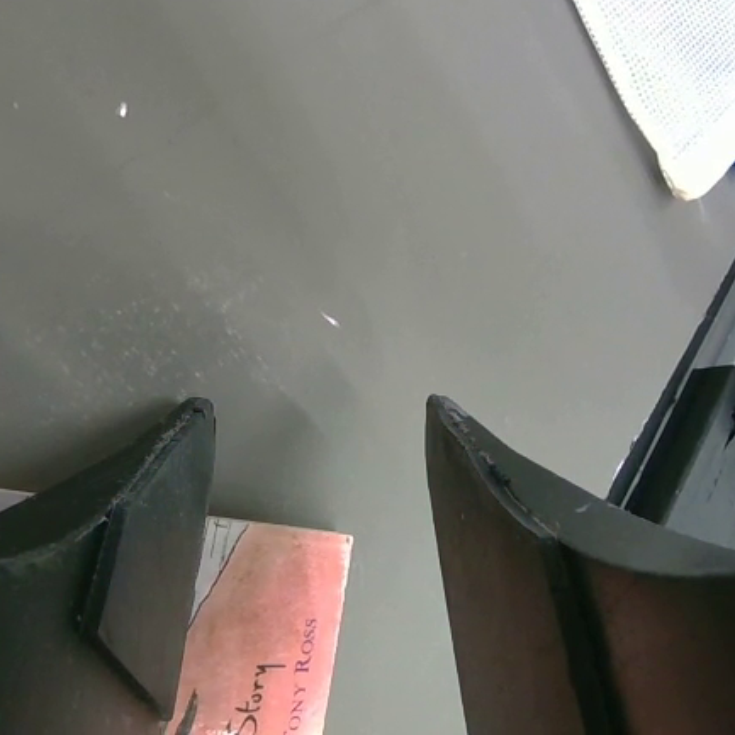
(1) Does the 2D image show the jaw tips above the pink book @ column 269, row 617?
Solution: Yes.
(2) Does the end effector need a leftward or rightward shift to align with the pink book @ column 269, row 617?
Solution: Relative to my fingers, the pink book @ column 269, row 617 is on my left.
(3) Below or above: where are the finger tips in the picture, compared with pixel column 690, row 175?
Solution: In the picture, the finger tips are below pixel column 690, row 175.
